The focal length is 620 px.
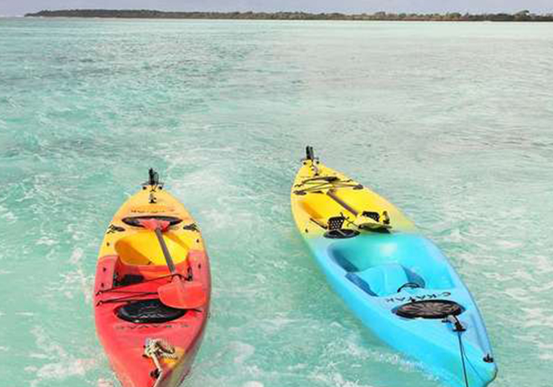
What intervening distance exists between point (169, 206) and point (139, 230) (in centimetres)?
133

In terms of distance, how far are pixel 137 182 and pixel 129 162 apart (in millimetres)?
1938

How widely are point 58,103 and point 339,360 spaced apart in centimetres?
2148

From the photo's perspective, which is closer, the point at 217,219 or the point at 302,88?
the point at 217,219

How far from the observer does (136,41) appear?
245ft

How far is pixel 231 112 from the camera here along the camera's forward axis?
24.7m

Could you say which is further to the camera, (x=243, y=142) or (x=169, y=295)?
(x=243, y=142)

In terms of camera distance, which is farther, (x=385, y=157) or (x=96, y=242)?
(x=385, y=157)

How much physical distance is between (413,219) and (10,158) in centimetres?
1115

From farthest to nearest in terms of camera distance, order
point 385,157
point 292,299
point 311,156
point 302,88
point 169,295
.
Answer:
point 302,88 → point 385,157 → point 311,156 → point 292,299 → point 169,295

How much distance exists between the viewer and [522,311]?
29.9 feet

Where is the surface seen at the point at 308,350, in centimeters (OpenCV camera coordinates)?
(41, 202, 806)

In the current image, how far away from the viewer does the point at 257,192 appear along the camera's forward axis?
47.3ft

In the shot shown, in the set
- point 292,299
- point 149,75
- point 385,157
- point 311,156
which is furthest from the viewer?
point 149,75

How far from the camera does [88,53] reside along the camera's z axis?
53270mm

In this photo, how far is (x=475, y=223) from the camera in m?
12.4

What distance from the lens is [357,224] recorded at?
10.1 metres

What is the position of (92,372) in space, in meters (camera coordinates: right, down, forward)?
(-2.22, 2.17, 7.47)

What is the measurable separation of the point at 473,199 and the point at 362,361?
23.5 feet

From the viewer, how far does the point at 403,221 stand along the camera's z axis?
34.3 ft

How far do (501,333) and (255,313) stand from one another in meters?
3.36

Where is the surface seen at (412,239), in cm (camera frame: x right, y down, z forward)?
(209, 71, 966)

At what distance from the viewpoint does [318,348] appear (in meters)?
8.09
